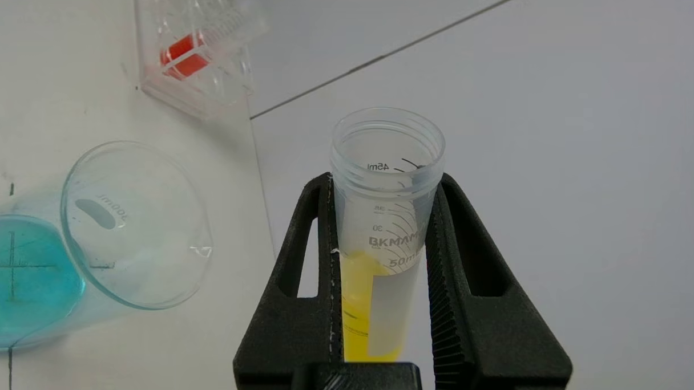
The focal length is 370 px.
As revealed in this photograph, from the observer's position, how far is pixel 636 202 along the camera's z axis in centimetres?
32.4

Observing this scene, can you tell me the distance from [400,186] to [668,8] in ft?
1.313

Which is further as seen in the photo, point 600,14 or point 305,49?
point 305,49

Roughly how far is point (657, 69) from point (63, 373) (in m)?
0.505

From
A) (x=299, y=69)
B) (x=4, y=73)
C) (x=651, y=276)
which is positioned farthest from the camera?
(x=299, y=69)

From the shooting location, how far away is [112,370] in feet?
0.756

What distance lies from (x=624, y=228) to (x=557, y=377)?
330mm

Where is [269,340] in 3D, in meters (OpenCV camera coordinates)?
(-0.016, 0.029, 0.074)

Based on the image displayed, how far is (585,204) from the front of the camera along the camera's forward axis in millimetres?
338

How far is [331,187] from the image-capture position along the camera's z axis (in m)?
0.122

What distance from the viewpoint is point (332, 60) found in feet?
1.548

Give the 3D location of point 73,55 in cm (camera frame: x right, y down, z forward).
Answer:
(-20.9, -10.7, 28.4)

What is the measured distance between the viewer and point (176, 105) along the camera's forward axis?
36.9 cm

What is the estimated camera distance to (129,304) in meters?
0.145

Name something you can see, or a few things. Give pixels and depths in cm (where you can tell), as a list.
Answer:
- tube (380, 228): 11.3 cm
- beaker (134, 222)

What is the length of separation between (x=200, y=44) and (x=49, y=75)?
0.369ft

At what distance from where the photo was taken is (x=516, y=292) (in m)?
0.083
